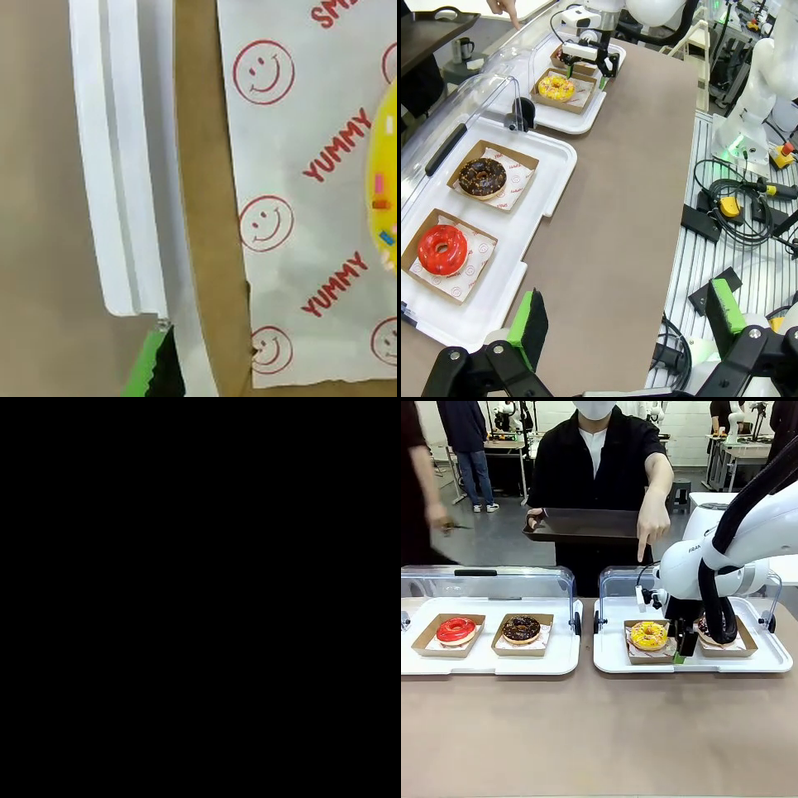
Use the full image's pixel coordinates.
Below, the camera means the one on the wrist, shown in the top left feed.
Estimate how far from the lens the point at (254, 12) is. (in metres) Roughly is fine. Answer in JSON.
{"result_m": 0.14}
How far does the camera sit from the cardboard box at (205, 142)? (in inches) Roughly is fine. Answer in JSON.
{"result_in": 6}
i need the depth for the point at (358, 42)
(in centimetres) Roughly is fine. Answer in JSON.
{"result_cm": 14}
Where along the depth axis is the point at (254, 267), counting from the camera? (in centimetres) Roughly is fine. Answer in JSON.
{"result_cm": 16}
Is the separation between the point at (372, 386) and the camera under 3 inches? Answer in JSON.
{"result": false}
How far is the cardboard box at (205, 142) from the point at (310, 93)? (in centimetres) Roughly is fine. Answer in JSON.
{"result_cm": 3}
